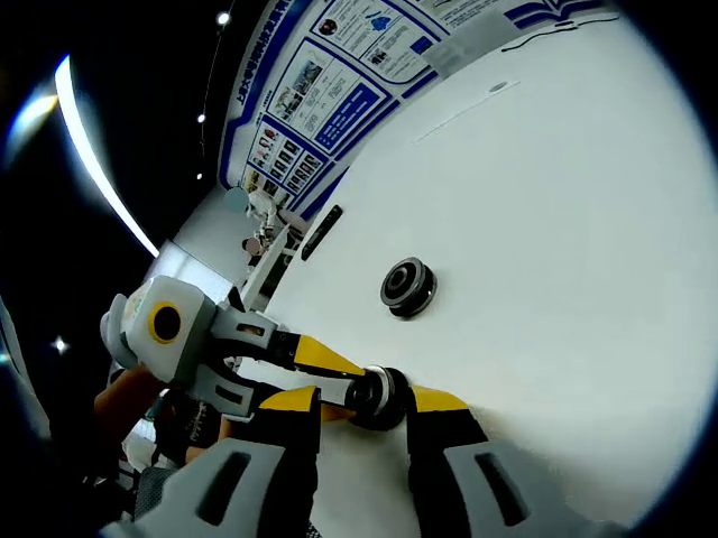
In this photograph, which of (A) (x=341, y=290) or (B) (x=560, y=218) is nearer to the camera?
(B) (x=560, y=218)

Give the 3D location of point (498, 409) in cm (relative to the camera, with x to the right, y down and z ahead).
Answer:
(6.2, 6.0, 8.3)

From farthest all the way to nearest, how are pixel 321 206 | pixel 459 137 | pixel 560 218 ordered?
1. pixel 321 206
2. pixel 459 137
3. pixel 560 218

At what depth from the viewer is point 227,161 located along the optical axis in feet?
9.981

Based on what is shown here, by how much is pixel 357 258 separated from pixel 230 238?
422.2cm

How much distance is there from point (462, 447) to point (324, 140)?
2.809 m

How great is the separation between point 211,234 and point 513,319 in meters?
4.544

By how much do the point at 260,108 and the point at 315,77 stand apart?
86.0 cm

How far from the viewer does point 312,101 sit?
188.7cm

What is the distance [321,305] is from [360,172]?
1.649 feet

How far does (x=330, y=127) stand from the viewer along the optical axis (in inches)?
84.33

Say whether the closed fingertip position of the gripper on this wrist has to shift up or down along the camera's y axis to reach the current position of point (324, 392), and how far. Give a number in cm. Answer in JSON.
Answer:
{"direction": "down", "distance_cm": 4.4}

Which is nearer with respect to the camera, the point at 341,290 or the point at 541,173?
the point at 541,173

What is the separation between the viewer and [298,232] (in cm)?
223.8

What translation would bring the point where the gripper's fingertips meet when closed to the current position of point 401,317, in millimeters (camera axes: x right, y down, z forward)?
(24, -31, 52)

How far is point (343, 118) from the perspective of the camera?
2.006 metres

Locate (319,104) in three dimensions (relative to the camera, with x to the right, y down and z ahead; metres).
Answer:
(-0.452, -1.760, 1.915)

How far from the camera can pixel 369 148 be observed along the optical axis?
84.6 centimetres

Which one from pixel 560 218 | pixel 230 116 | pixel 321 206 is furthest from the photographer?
pixel 321 206

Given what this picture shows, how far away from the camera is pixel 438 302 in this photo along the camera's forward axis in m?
0.156

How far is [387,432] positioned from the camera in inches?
4.84

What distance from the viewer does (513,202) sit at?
14.1 centimetres

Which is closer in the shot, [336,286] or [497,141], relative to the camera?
[497,141]

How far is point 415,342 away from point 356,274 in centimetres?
15.0

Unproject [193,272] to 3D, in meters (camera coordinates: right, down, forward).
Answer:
(-2.940, -0.085, 3.345)

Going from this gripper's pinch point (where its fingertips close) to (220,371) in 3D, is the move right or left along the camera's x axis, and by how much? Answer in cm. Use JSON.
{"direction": "left", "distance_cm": 10.4}

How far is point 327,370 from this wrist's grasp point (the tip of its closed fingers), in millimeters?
29
